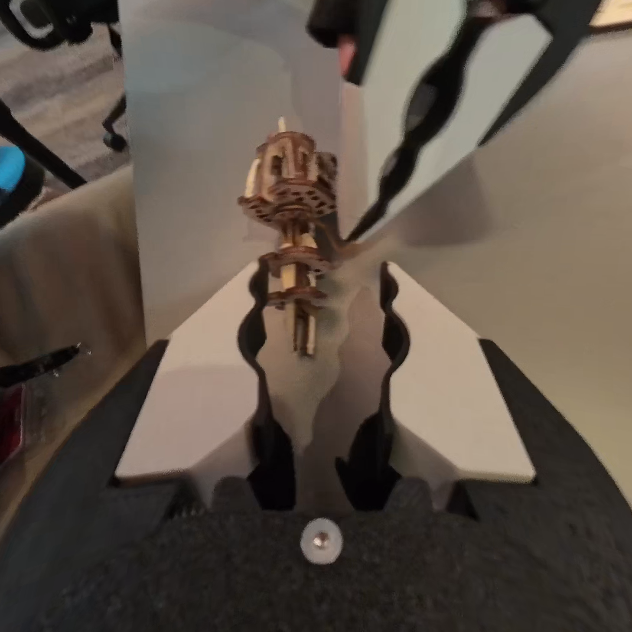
**Question:** Looking at this photo, is the surface at 257,168 farther from the camera than the surface at 396,189?
1: Yes 2: No
**Answer:** 1

**Question:** Estimate the camera's range to the surface at 347,452.
1: 33.4 cm 2: 72.5 cm 3: 15.4 cm
**Answer:** 3

**Question:** Can you tell how much farther the camera is from the surface at 40,391 than from the surface at 533,455?
1: 30.7 cm 2: 44.5 cm 3: 64.6 cm 4: 21.2 cm
**Answer:** 4

